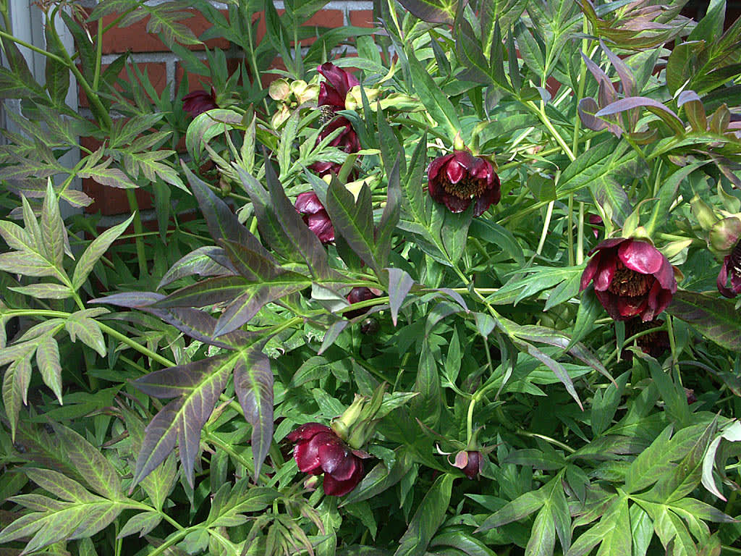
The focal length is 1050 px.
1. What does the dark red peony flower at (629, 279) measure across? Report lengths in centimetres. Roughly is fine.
9 centimetres.
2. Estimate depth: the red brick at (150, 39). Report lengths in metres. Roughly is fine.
1.88 metres.
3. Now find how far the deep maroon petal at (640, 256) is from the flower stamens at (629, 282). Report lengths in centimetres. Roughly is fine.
3 centimetres.
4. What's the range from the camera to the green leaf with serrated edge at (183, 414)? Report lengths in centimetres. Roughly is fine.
95 centimetres.
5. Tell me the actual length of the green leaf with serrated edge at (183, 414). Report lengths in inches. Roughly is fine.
5 inches.
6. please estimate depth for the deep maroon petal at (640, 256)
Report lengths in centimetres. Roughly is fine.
99 centimetres.
